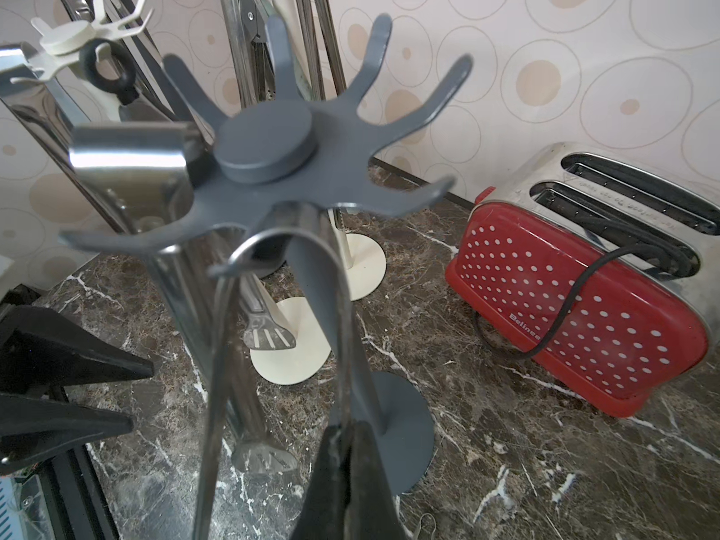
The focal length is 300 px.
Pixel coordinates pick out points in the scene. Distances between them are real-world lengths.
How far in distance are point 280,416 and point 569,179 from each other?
0.460 meters

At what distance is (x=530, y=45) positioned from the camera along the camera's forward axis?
1.348 feet

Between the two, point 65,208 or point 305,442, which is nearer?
point 305,442

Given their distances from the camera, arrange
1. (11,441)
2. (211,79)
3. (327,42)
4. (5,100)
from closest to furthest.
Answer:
1. (5,100)
2. (11,441)
3. (327,42)
4. (211,79)

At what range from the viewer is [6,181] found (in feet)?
1.766

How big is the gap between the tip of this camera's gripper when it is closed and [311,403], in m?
0.368

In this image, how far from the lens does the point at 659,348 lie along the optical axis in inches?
11.27

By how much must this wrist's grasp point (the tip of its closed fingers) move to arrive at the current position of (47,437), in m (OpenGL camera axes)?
(-0.198, -0.051, -0.090)

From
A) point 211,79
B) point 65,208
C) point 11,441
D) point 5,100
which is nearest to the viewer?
point 5,100

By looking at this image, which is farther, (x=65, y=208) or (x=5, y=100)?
(x=65, y=208)

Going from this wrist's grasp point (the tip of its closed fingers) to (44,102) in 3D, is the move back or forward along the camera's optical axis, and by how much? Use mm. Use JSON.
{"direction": "forward", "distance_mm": 55}

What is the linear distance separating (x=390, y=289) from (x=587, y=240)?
282 mm

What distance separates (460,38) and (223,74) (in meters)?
0.586

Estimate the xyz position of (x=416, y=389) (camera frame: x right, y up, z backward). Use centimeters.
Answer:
(7.8, -15.5, -42.8)

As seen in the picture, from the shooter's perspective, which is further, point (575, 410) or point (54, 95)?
point (575, 410)

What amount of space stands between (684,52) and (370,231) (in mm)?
440

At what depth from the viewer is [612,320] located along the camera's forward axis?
30.3 cm

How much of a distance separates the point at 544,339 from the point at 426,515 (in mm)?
233

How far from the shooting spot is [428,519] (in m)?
0.354

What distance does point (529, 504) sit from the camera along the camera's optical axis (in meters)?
0.354

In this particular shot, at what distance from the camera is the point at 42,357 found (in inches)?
7.81

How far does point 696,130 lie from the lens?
360 mm

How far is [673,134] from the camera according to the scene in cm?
37.5

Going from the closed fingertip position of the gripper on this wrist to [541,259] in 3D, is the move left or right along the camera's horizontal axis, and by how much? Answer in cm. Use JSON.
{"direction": "right", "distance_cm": 19.6}

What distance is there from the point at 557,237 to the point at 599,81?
227 mm

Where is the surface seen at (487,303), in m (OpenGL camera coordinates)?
(0.185, -0.046, -0.450)

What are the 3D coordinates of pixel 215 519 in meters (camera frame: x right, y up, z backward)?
(-0.181, -0.291, -0.371)
